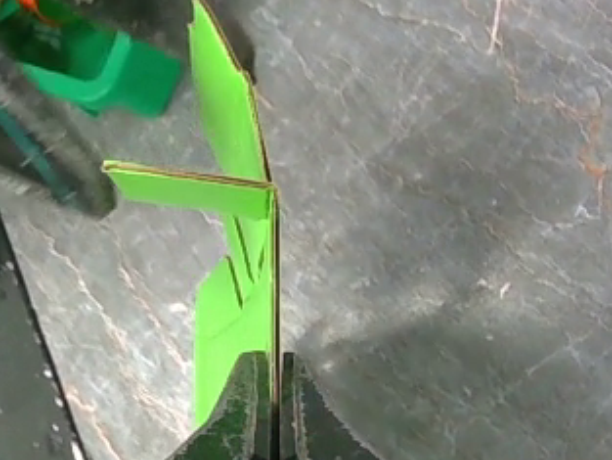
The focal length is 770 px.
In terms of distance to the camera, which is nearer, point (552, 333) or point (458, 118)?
point (552, 333)

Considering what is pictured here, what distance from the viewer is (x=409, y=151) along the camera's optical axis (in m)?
0.38

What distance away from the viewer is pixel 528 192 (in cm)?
35.3

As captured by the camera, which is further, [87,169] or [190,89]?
[190,89]

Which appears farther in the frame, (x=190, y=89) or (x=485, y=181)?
(x=190, y=89)

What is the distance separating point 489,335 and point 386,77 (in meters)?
0.14

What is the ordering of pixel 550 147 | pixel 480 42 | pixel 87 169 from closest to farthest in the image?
pixel 87 169, pixel 550 147, pixel 480 42

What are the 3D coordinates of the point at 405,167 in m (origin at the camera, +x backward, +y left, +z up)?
(-0.380, -0.049, 0.030)

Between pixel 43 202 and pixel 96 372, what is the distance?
115 mm

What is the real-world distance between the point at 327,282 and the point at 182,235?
0.297 ft

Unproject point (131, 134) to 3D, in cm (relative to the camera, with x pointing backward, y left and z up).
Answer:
(-45.0, 10.2, 5.6)

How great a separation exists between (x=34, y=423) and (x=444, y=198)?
0.26 metres

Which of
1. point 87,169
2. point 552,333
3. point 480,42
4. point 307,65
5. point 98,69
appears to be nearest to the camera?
point 87,169

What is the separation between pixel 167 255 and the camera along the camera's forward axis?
0.42 m

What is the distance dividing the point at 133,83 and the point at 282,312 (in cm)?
14.2

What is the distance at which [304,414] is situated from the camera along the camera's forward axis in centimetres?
10.8

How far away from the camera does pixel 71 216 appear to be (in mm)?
452

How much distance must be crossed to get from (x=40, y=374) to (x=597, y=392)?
0.30m

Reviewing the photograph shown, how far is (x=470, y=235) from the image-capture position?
14.10 inches

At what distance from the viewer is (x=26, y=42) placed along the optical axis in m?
0.48

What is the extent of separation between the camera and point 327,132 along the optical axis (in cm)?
40.1

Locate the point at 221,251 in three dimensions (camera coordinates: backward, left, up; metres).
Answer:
(-0.408, 0.045, -0.012)

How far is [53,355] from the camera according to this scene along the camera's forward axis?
43.1 cm
